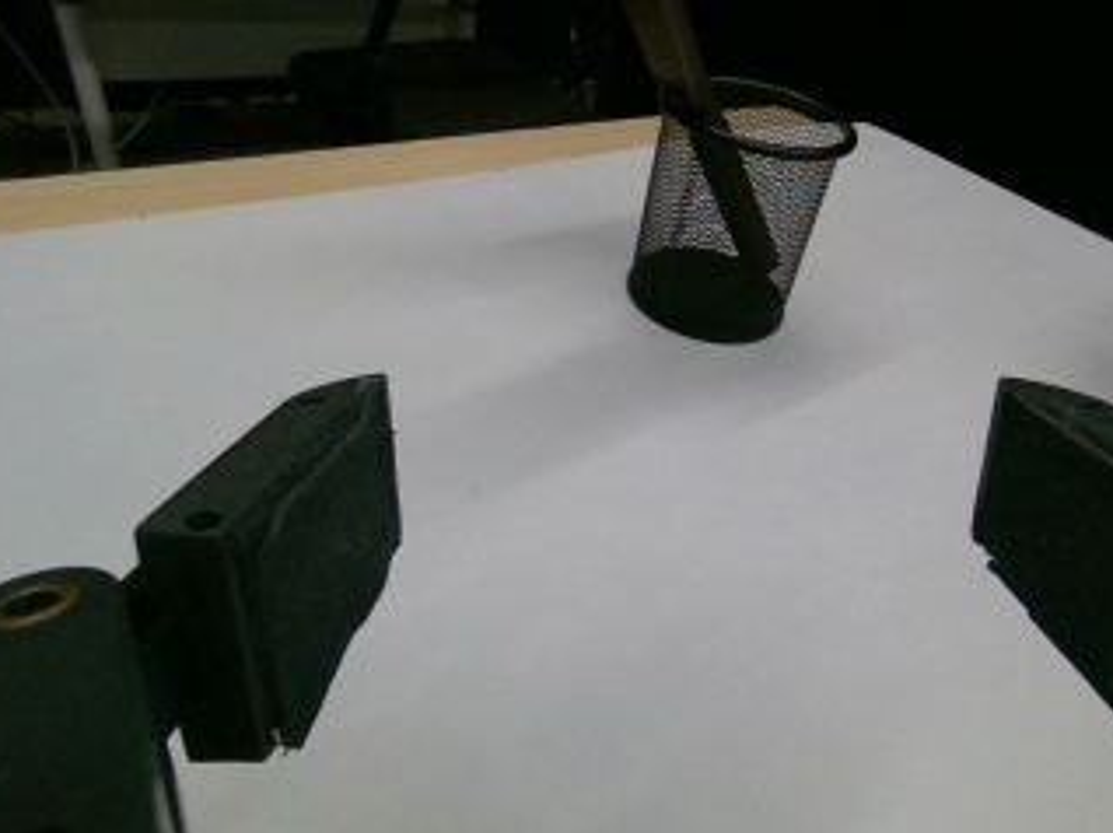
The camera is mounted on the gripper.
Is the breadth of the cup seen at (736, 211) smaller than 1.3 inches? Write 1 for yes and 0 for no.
0

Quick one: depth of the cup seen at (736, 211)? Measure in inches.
That's 12.9 inches.

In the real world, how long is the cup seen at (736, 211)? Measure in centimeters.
Looks like 12.8 centimeters.

